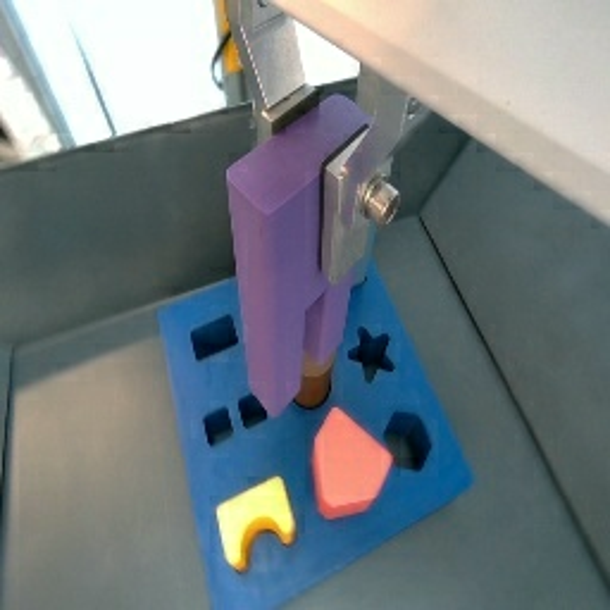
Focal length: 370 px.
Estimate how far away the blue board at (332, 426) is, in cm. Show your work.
Real span ~ 23.2 cm
Opposite edges: (183, 458), (437, 404)
Span in the image = sqrt((437 - 183)**2 + (458 - 404)**2) = 260 px
Distance from the camera = focal length * real span / span in the image = 370 * 23.2 / 260 = 33.0 cm
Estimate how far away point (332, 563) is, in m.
0.291
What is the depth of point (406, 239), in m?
0.487
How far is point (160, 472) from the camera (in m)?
0.362
